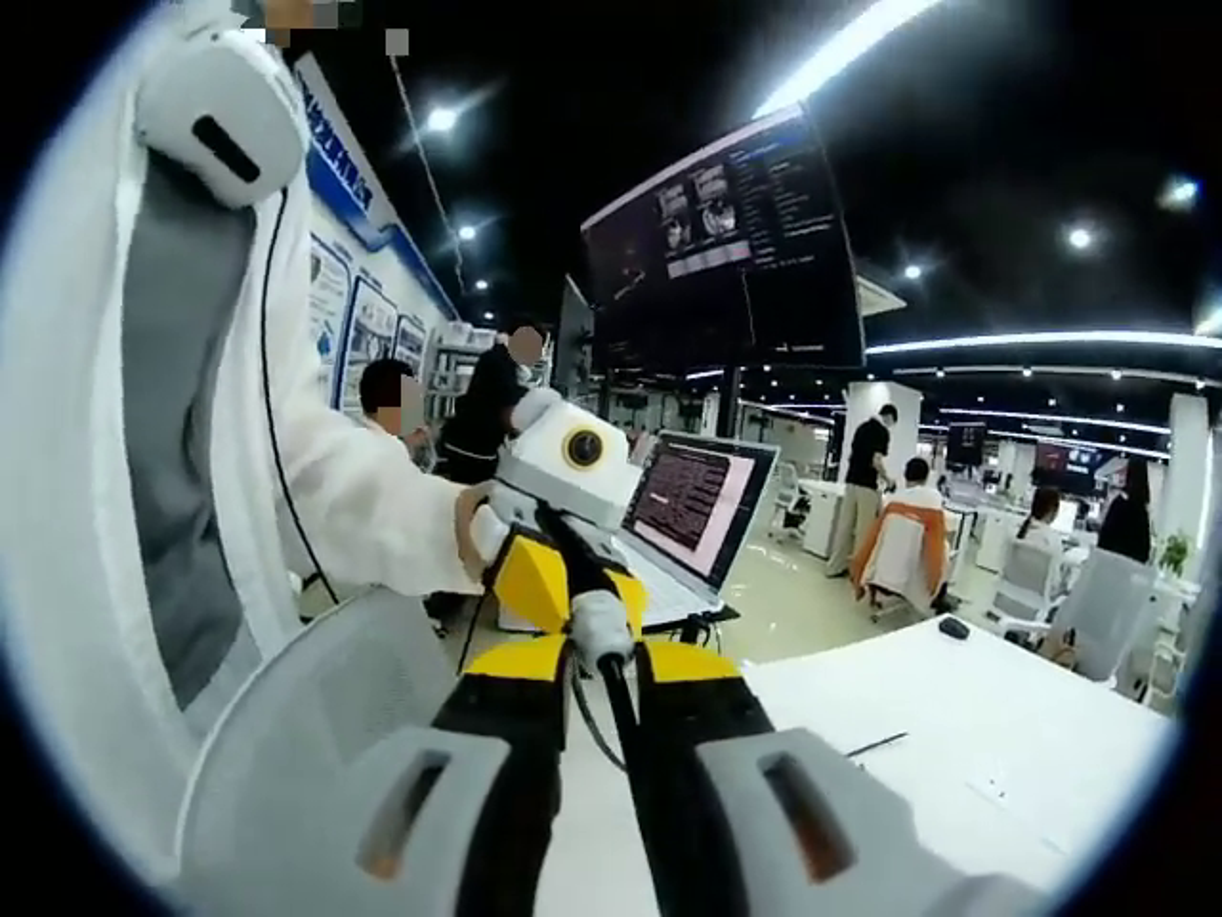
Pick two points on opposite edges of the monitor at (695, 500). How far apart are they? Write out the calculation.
True size ≈ 21.6 cm
Edge pixels: (672, 559), (719, 441)
Apparent size = √((719 - 672)² + (559 - 441)²) = 127 px
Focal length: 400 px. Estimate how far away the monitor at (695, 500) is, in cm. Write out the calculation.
Distance from the camera = focal length × true size / apparent size = 400 × 21.6 / 127 = 68.0 cm
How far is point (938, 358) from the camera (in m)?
4.175
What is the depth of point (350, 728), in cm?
19.1
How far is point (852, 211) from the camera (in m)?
1.926
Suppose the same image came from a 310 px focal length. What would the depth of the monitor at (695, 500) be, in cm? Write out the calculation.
Distance from the camera = focal length × true size / apparent size = 310 × 21.6 / 127 = 52.7 cm
